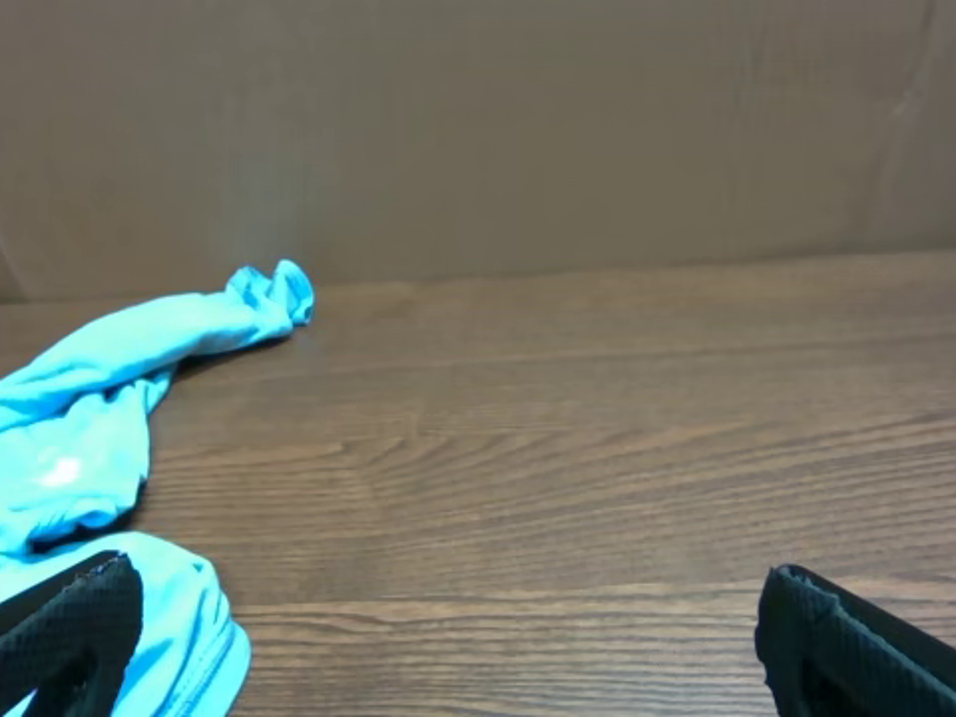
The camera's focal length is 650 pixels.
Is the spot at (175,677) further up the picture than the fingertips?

no

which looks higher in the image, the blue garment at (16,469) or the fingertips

the blue garment at (16,469)

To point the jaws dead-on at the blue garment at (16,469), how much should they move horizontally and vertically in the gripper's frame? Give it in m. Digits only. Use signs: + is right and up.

[-0.253, -0.148]

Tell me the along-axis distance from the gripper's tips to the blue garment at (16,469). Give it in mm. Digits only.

234

